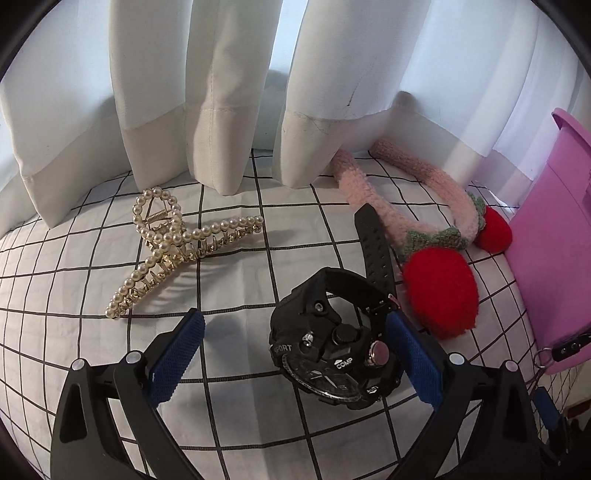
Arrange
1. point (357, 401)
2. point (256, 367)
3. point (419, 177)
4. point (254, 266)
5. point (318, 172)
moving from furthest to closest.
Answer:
1. point (419, 177)
2. point (318, 172)
3. point (254, 266)
4. point (256, 367)
5. point (357, 401)

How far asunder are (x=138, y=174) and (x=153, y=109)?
61 mm

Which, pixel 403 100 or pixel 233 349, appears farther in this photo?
pixel 403 100

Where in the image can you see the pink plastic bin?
(554, 258)

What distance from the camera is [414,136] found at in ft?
0.71

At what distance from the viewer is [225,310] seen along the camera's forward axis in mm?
120

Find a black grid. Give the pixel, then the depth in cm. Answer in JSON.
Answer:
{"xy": [239, 280], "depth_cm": 13.2}

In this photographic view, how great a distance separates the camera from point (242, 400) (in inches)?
3.63

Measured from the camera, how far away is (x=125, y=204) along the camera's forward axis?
15.6cm

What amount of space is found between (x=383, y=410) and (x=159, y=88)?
246mm

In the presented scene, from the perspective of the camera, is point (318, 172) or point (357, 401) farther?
point (318, 172)

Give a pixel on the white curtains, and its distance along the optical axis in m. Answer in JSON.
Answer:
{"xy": [221, 91], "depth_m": 0.112}

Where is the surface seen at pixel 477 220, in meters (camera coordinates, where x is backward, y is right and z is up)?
(-0.161, 0.171, 0.024)

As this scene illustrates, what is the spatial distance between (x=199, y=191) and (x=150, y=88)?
95 millimetres

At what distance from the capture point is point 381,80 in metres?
0.13

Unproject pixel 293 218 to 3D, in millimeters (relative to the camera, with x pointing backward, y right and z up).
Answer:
(-168, -1, 21)

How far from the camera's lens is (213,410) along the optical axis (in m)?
0.09

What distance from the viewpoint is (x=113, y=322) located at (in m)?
0.10

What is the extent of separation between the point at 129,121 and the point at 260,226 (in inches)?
4.90

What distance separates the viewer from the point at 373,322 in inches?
4.64
